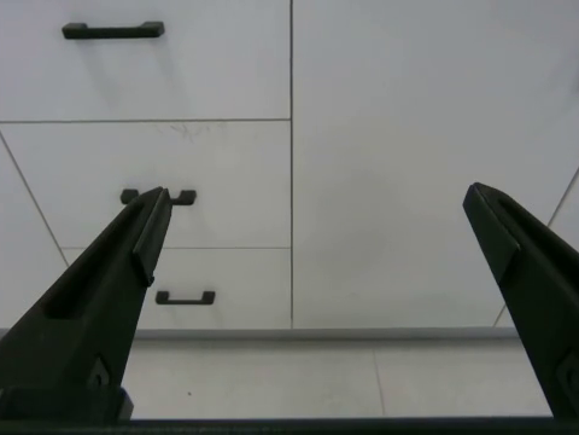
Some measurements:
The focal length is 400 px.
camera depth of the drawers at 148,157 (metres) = 0.532
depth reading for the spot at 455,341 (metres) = 0.839
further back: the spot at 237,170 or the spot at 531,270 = spot at 237,170
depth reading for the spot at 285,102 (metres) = 0.483
